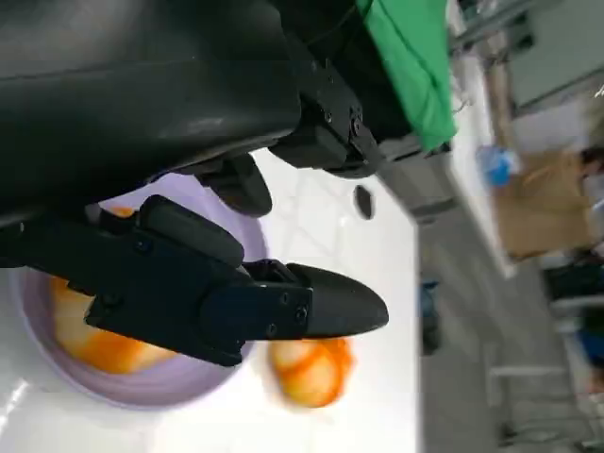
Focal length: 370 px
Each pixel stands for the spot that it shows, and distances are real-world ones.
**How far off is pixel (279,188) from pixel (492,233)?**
From pixel (492,233) to pixel (279,188) it is 31.7 in.

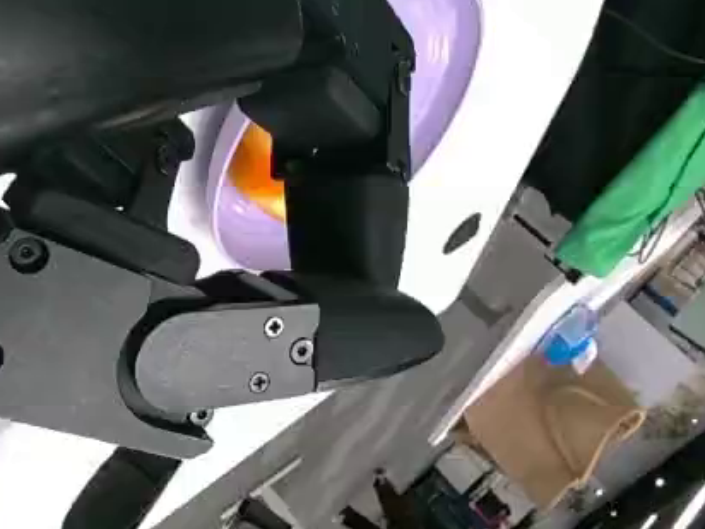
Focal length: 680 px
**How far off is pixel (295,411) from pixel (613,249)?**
From pixel (613,249) to pixel (295,411) it is 19.1 in.

